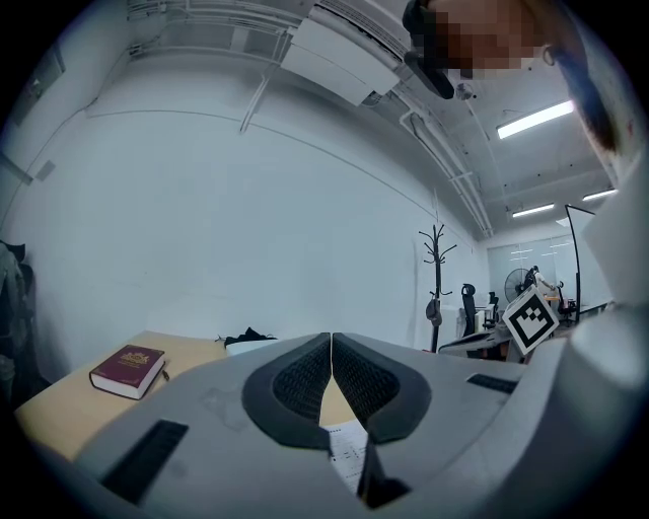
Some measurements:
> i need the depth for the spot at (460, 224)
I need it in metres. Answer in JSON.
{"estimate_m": 2.7}
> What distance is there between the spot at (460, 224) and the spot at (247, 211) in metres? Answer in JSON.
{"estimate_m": 3.9}
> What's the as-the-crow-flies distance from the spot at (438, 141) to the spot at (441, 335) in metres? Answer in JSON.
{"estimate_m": 2.2}
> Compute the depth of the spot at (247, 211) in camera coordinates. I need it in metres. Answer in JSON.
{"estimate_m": 0.8}
